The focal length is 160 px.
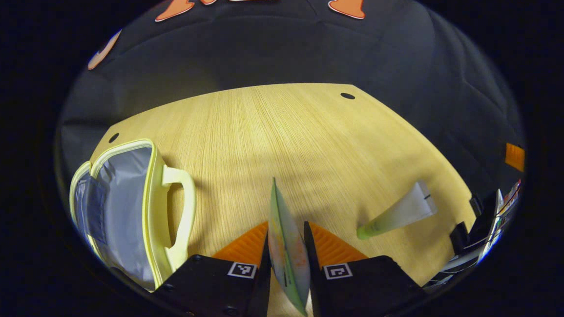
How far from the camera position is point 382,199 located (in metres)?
0.225

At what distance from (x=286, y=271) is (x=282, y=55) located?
1.960 ft

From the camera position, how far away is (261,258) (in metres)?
0.080

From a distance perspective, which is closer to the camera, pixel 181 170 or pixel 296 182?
pixel 181 170

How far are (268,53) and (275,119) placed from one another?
0.287 m

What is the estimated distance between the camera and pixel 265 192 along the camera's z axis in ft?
0.770

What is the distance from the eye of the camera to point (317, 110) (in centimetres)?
42.6

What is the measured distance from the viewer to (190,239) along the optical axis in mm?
169

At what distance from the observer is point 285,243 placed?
9.7cm

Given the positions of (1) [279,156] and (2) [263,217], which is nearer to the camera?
(2) [263,217]

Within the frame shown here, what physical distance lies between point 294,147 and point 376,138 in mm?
225

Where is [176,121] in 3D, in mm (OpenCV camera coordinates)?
(-315, -124, 375)

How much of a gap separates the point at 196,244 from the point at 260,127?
0.989 ft

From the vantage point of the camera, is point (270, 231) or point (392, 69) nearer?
point (270, 231)

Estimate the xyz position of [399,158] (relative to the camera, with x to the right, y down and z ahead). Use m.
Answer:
(0.283, 0.000, 0.299)

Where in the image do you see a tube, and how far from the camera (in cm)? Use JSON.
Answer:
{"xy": [398, 213], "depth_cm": 11.0}

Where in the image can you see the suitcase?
(124, 209)

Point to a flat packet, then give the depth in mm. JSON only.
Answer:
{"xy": [284, 238], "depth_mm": 101}

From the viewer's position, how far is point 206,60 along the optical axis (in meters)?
0.360

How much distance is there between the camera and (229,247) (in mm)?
90
